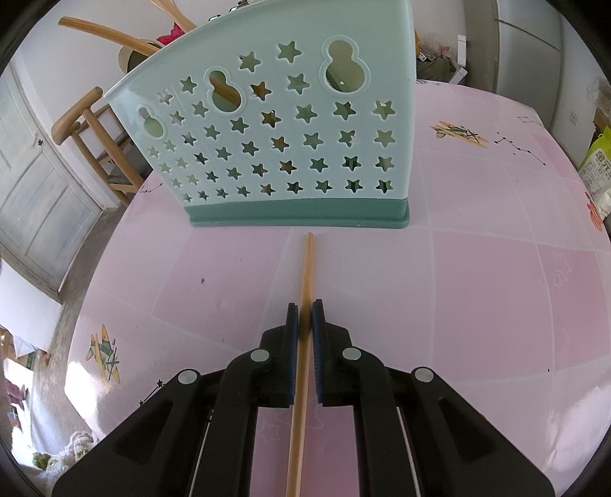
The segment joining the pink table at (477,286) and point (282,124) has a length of 5.7 inches.
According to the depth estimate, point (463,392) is 3.3 inches from the camera.
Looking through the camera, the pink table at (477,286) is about 4.5 inches away.
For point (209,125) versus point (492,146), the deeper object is point (492,146).
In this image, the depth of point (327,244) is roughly 6.1 inches.
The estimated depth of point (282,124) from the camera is 4.2 inches.
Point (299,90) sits 3.5 inches from the camera.
